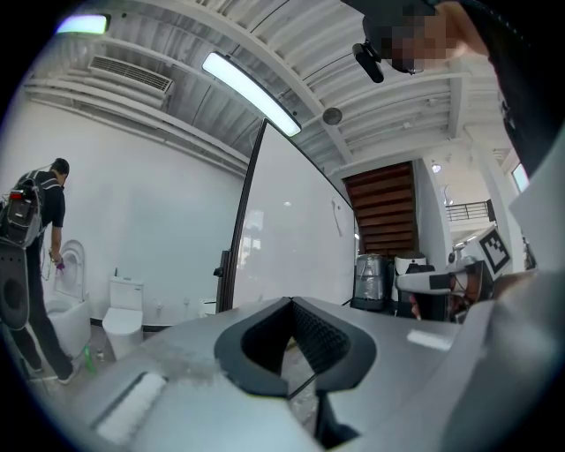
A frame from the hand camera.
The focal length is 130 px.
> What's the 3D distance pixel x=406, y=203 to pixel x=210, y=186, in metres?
about 3.34 m
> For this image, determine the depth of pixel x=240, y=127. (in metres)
about 1.56 m
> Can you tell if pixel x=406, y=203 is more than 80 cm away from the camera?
yes
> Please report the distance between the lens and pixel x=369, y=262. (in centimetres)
about 217 cm
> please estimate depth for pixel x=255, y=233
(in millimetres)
about 404 mm
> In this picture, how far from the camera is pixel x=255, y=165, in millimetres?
about 425 mm
